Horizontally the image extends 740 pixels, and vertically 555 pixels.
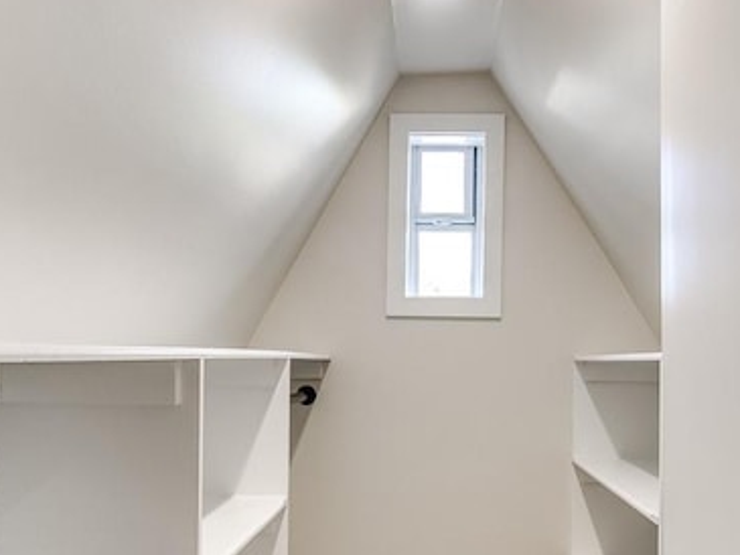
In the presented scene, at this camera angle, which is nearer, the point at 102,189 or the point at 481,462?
the point at 102,189

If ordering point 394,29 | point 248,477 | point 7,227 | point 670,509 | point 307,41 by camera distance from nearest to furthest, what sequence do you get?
point 670,509
point 7,227
point 307,41
point 248,477
point 394,29

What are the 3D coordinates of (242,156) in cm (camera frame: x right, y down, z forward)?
(-28, -26, 167)

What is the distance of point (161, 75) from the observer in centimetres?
120

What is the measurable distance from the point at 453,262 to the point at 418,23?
3.09 feet

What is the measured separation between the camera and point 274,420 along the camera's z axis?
2.06 meters

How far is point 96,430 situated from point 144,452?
0.27ft

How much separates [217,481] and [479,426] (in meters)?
1.07

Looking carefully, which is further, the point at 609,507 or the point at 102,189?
the point at 609,507

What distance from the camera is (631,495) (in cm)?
194

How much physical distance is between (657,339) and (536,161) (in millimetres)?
804

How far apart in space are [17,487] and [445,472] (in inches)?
71.0

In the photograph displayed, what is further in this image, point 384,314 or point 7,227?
point 384,314

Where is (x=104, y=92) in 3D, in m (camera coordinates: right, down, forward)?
(-0.38, -0.26, 1.11)

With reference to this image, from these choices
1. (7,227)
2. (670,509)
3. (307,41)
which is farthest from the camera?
(307,41)

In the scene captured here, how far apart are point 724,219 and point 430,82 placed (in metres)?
2.23

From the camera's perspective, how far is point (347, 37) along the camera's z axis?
1969 mm

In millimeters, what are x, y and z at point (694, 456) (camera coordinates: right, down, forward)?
(367, 203, 791)

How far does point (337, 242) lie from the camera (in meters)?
2.83

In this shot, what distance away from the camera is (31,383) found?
47.1 inches

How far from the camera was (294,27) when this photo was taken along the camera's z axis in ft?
5.18

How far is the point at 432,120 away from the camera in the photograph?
2817 millimetres

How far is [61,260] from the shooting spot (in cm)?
126
